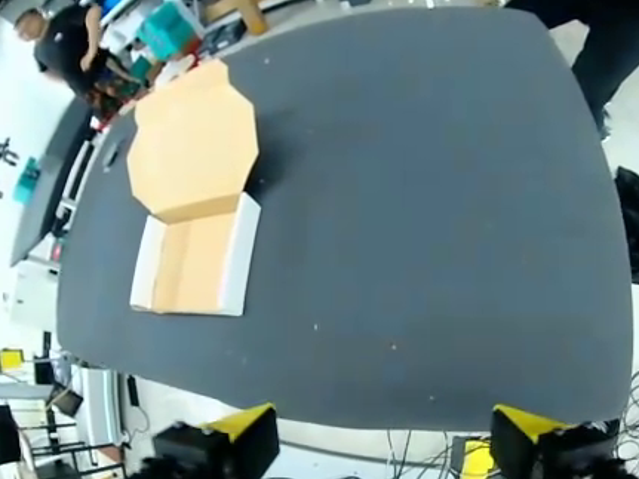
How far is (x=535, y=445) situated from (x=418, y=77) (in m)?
0.453

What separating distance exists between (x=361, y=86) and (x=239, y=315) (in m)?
0.355

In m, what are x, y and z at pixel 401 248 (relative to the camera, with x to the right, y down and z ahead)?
(0.083, 0.009, 0.312)

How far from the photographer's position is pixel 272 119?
0.464 metres

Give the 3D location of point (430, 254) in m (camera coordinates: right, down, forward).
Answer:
(0.111, 0.014, 0.298)

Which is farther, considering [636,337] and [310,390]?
[636,337]

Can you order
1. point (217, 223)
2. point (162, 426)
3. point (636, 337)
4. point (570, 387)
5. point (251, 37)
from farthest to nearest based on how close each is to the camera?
point (251, 37) > point (162, 426) > point (636, 337) > point (217, 223) > point (570, 387)

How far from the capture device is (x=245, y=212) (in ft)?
1.224

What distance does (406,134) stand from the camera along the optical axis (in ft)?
1.183

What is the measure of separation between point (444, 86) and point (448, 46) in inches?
4.28

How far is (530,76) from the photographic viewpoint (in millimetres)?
330

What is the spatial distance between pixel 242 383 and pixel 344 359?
133 millimetres

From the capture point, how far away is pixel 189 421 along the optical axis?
3.987 ft

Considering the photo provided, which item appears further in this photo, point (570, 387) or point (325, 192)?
point (325, 192)

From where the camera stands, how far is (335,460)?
833 mm

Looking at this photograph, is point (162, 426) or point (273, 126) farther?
point (162, 426)

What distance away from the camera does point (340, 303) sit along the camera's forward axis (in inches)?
12.48

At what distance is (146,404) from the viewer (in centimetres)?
136.5

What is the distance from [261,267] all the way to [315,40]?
17.71 inches

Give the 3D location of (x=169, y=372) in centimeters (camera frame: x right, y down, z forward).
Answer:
(-22.6, 17.8, 38.4)

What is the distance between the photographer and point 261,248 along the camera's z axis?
1.249ft

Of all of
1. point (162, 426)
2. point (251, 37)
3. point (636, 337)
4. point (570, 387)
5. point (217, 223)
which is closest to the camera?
point (570, 387)

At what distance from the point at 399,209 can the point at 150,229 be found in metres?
0.376
